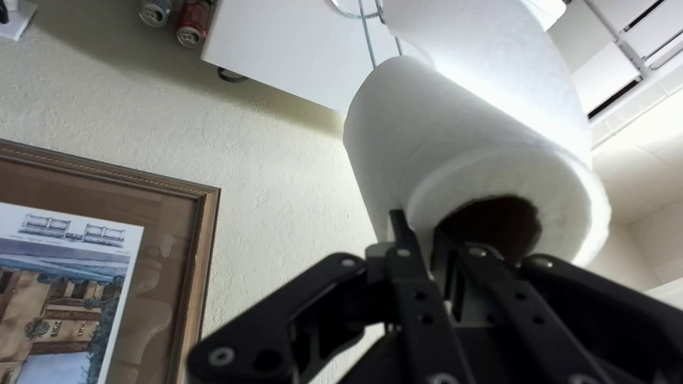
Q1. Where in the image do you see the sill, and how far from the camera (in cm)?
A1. This image doesn't seem to have a sill in it.

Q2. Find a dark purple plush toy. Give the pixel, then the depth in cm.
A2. I can't answer that: there isn't a dark purple plush toy in the photo.

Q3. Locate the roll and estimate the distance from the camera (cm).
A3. x=405, y=122, 17.6 centimetres

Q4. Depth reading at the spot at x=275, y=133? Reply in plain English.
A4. 85.3 centimetres.

